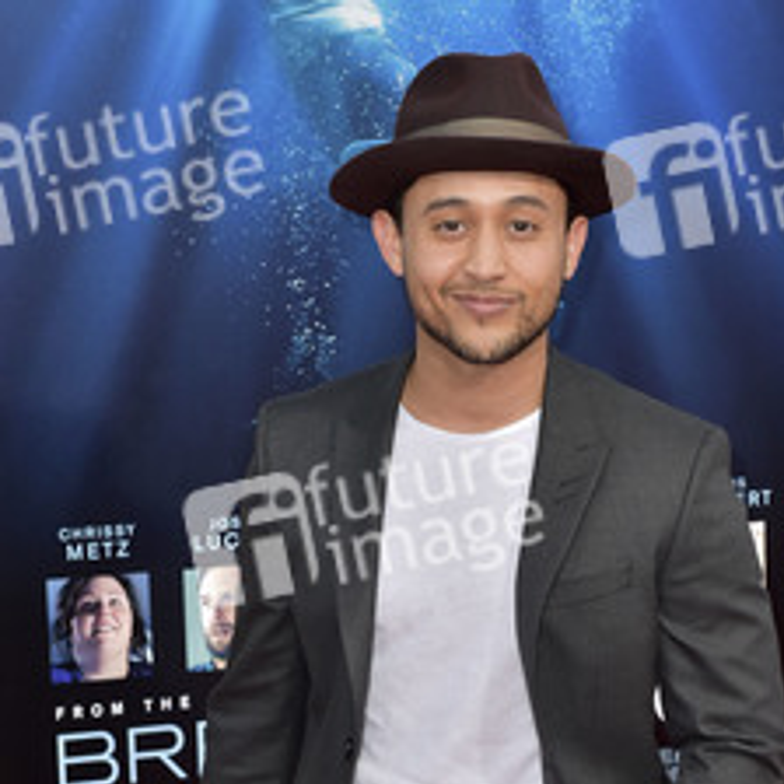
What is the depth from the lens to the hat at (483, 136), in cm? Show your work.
Opposite edges: (332, 176), (635, 178)
Actual size parallel to the image plane ≈ 27.3 cm
Size in pixels = √((635 − 332)² + (178 − 176)²) = 303 px
Focal length ≈ 2720 px
Depth = focal length × actual size / size in pixels = 2720 × 27.3 / 303 = 245.1 cm
